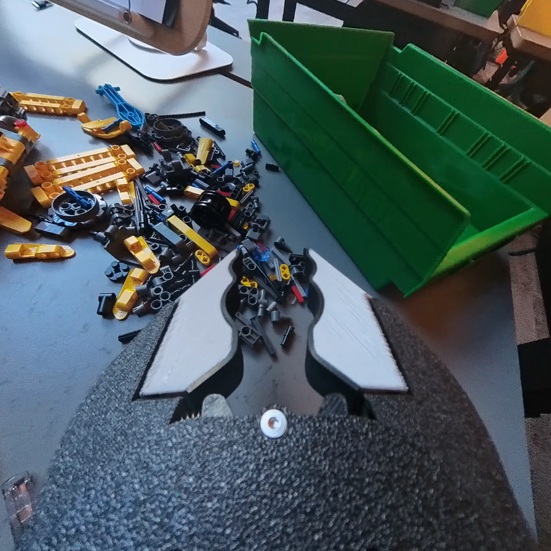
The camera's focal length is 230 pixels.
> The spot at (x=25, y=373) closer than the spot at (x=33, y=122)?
yes
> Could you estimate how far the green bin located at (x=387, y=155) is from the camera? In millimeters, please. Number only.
148
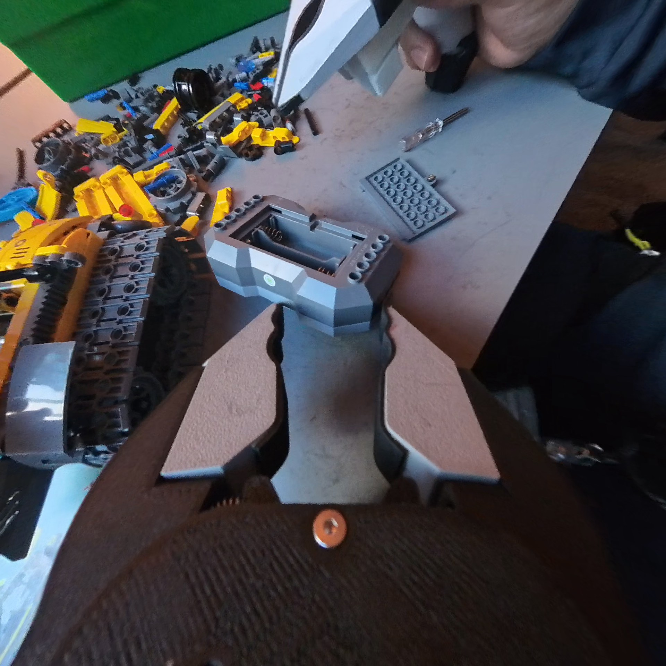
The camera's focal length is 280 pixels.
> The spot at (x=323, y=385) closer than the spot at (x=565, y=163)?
yes
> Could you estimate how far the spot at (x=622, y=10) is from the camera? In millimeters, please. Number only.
161
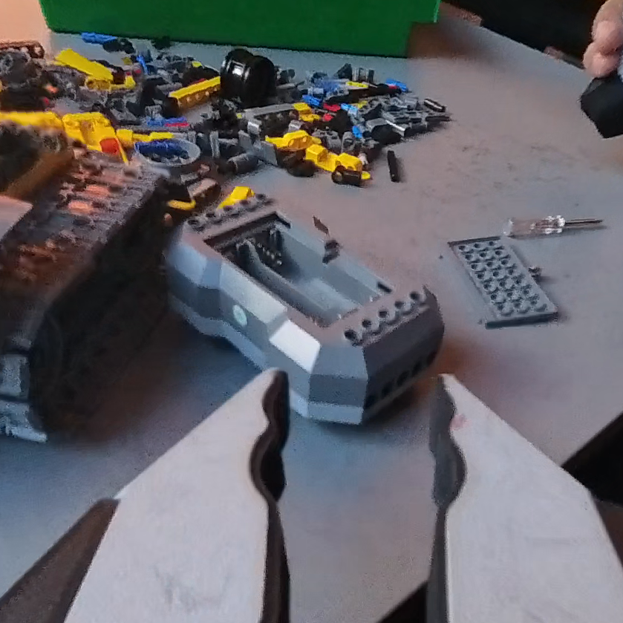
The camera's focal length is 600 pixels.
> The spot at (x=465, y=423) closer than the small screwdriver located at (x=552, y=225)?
yes
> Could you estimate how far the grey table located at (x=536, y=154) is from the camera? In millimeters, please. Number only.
408
